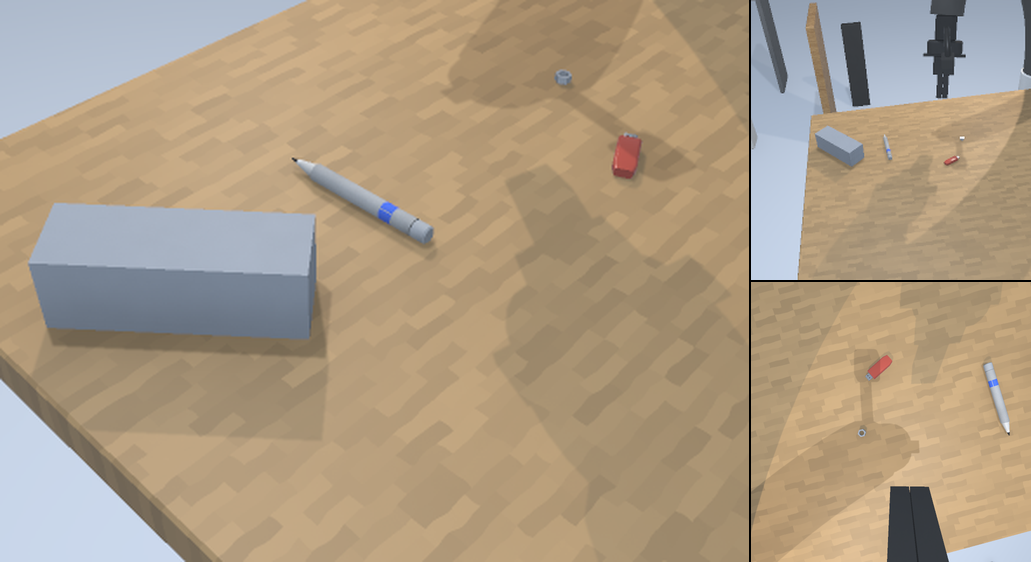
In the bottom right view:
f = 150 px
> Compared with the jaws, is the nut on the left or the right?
left
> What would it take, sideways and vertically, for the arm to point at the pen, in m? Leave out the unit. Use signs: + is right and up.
[+0.123, +0.052]
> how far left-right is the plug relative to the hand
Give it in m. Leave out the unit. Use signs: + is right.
-0.033
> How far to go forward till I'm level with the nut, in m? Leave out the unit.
0.098
